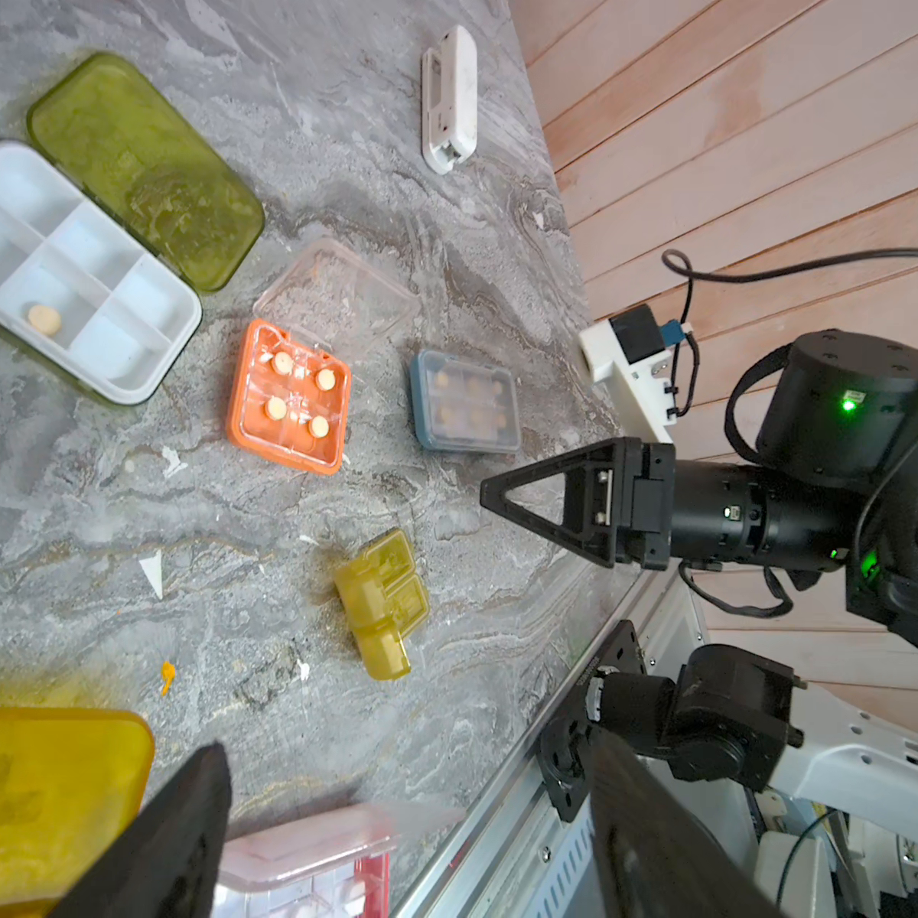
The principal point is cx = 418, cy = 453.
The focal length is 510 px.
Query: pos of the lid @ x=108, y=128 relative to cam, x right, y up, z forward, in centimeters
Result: -14.2, 15.1, 24.4
